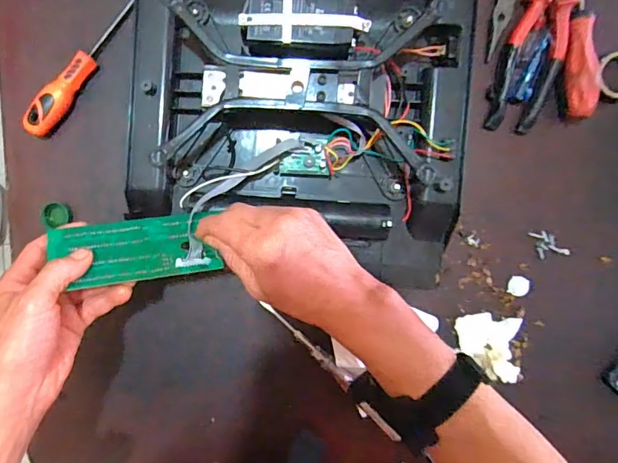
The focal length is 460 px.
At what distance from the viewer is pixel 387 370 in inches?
13.67

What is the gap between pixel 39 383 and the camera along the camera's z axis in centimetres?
32.4

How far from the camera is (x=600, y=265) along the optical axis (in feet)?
1.763

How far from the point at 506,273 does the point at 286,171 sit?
261 millimetres

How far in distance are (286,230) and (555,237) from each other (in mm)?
332

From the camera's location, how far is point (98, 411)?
0.514 metres

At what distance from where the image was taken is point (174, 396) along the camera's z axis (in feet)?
1.731

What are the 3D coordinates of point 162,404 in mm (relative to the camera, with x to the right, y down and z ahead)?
(-171, 199, 527)

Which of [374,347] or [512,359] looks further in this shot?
[512,359]

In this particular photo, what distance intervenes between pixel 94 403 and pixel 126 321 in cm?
10.2

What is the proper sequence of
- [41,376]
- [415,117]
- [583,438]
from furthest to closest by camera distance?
[583,438] > [415,117] > [41,376]

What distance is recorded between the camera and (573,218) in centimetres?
53.5

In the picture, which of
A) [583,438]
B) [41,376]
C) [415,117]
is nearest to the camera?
[41,376]

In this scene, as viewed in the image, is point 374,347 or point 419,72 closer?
point 374,347

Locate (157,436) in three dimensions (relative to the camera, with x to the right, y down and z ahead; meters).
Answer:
(-0.175, 0.236, 0.528)

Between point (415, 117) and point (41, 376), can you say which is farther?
point (415, 117)

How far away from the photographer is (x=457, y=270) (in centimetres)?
53.3

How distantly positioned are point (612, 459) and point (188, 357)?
458 millimetres

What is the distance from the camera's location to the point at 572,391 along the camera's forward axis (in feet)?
1.768

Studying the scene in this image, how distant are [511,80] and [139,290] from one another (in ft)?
1.510

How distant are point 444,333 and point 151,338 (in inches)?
12.74

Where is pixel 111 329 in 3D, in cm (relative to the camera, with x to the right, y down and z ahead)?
(-22.5, 11.2, 50.9)

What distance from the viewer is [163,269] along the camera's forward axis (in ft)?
1.262
